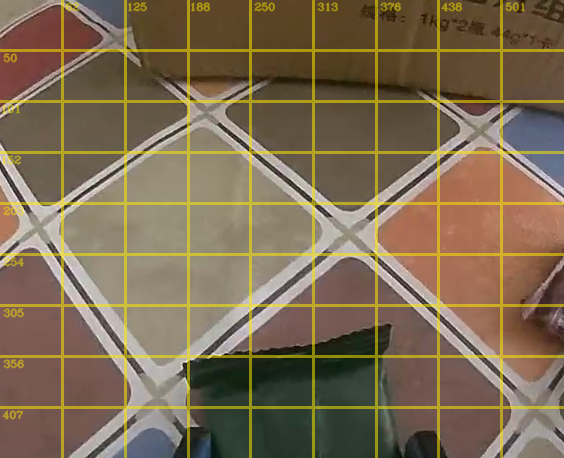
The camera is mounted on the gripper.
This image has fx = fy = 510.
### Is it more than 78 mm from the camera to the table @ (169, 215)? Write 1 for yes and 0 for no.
1

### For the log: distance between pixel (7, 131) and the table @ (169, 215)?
92 mm

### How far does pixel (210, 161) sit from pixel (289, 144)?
28 mm

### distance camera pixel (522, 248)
152 mm

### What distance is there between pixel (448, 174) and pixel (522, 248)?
37 mm

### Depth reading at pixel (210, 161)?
173 mm

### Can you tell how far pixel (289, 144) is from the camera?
177 mm

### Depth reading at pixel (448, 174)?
170 mm

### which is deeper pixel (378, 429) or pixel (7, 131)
pixel (7, 131)

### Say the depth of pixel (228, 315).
140 mm

